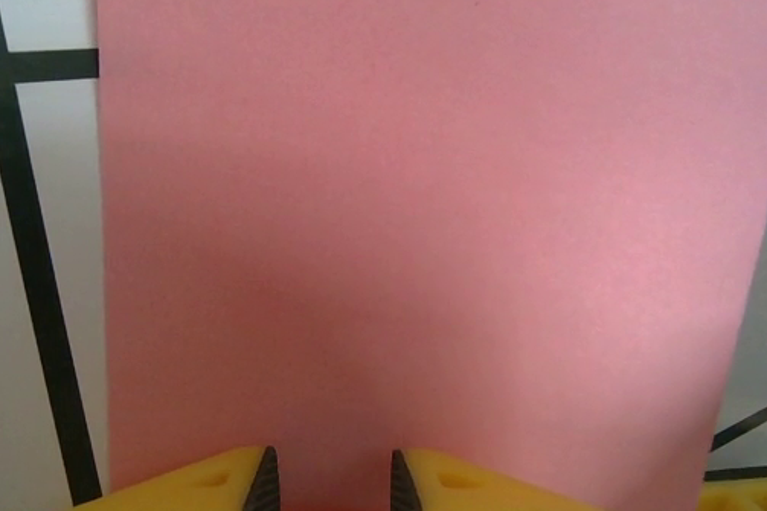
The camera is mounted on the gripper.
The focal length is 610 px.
Query: Gripper aimed at the pink sheet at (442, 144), within 3 cm?
Result: no
Query: How much further along its pointing direction must the tool tip go to reach the level of the pink sheet (cm)?
Result: 3 cm along the approach axis.
